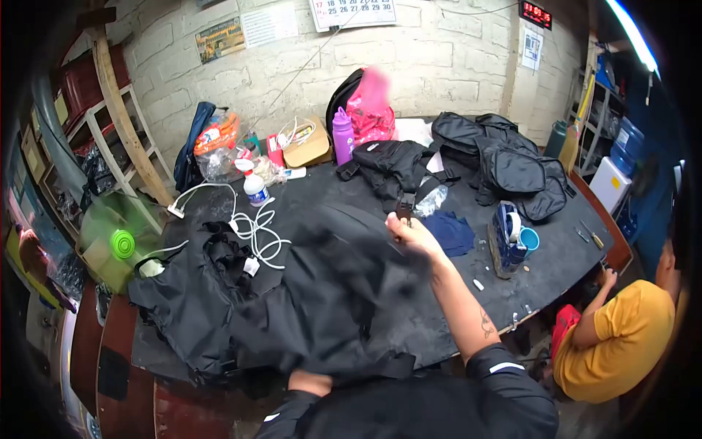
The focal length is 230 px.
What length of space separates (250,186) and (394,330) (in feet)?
2.147

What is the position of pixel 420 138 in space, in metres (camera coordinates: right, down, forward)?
(0.316, -0.340, 0.885)

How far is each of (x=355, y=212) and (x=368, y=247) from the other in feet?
0.263

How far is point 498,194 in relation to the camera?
69.5cm

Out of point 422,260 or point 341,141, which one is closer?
point 422,260

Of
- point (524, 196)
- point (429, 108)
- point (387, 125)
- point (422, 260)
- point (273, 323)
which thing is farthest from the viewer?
point (429, 108)

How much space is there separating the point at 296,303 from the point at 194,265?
0.232m

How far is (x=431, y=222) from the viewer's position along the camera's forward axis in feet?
2.215

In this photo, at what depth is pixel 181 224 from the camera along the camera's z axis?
76.8cm

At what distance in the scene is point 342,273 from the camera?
1.007 feet

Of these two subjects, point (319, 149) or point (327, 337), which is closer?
point (327, 337)

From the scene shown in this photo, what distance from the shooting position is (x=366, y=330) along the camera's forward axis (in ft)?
1.175

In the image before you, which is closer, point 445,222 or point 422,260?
point 422,260

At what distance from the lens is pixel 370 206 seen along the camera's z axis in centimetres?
75.1

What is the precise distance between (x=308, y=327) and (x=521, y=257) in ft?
1.792

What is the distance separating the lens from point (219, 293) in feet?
1.144

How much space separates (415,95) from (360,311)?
1.274 metres

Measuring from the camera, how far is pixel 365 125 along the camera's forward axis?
834 mm

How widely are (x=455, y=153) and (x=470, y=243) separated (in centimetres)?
43.5

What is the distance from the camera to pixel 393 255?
0.973 feet

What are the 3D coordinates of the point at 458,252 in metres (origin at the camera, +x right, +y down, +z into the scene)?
(0.326, 0.098, 0.592)

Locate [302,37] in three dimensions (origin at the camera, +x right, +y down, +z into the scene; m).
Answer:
(-0.223, -0.920, 0.857)

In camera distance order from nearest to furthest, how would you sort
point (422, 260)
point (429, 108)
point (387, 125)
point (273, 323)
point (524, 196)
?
1. point (422, 260)
2. point (273, 323)
3. point (524, 196)
4. point (387, 125)
5. point (429, 108)
